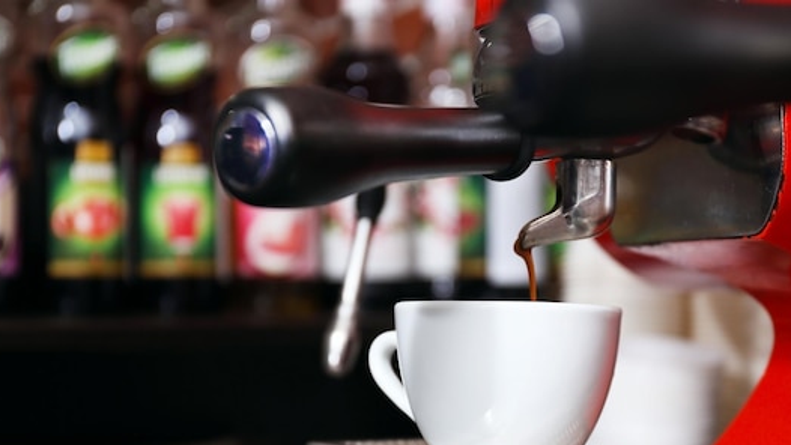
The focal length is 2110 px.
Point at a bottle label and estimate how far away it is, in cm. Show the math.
Location: (86, 214)
Opposite edges: (84, 277), (89, 140)
Apparent size = sqrt((89 - 84)^2 + (277 - 140)^2) = 137 px
Physical size ≈ 9.7 cm
Distance from the camera = focal length * physical size / apparent size = 2110 * 9.7 / 137 = 149.4 cm
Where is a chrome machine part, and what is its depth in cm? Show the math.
Location: (352, 287)
Opposite edges: (334, 375), (373, 188)
Apparent size = sqrt((373 - 334)^2 + (375 - 188)^2) = 191 px
Physical size ≈ 8.9 cm
Distance from the camera = focal length * physical size / apparent size = 2110 * 8.9 / 191 = 98.3 cm
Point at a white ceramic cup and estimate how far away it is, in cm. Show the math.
Location: (500, 376)
Opposite edges: (370, 370), (611, 379)
Apparent size = sqrt((611 - 370)^2 + (379 - 370)^2) = 241 px
Physical size ≈ 9.4 cm
Distance from the camera = focal length * physical size / apparent size = 2110 * 9.4 / 241 = 82.3 cm
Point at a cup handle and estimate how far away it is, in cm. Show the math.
Location: (387, 370)
Opposite edges: (376, 336), (409, 417)
Apparent size = sqrt((409 - 376)^2 + (417 - 336)^2) = 87 px
Physical size ≈ 3.8 cm
Distance from the camera = focal length * physical size / apparent size = 2110 * 3.8 / 87 = 92.2 cm
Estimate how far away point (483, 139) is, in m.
0.791
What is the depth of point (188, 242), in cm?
152.9
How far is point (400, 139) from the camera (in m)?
0.774
